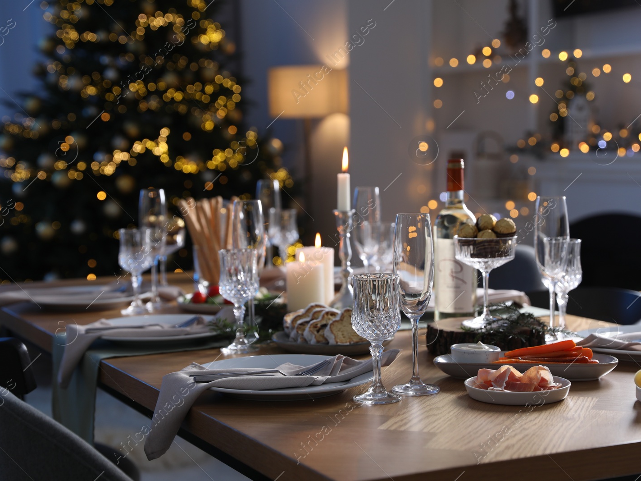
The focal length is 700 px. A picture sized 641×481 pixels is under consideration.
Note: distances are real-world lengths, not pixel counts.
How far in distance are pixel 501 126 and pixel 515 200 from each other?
581 mm

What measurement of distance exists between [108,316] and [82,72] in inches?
108

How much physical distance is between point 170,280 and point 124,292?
0.34 metres

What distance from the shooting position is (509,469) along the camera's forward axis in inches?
28.5

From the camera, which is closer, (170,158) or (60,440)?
(60,440)

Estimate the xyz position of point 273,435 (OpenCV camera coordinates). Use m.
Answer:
(-0.05, 0.23, 0.82)

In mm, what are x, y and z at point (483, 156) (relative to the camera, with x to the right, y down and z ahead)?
(1000, -515, 4314)

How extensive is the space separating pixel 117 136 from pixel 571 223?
2.61 m

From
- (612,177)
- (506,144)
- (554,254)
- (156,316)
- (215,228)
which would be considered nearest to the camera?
(554,254)

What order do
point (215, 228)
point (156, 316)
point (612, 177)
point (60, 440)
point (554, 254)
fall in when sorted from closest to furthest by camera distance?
1. point (60, 440)
2. point (554, 254)
3. point (156, 316)
4. point (215, 228)
5. point (612, 177)

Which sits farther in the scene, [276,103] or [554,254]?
[276,103]

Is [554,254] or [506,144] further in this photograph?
[506,144]

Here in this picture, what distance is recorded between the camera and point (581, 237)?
3.94 m

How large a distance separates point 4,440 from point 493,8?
13.8 feet

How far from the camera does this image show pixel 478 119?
14.9 ft

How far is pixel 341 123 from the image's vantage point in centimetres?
494

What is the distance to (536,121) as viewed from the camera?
4.06m

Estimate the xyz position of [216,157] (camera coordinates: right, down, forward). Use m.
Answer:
(-0.63, -0.51, 4.28)

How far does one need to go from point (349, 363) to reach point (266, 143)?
11.7 feet

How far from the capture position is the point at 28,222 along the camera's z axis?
4.03 metres

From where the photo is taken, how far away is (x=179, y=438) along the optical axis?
9.59 ft

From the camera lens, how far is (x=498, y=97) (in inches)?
172

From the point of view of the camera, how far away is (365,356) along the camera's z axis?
1226 mm
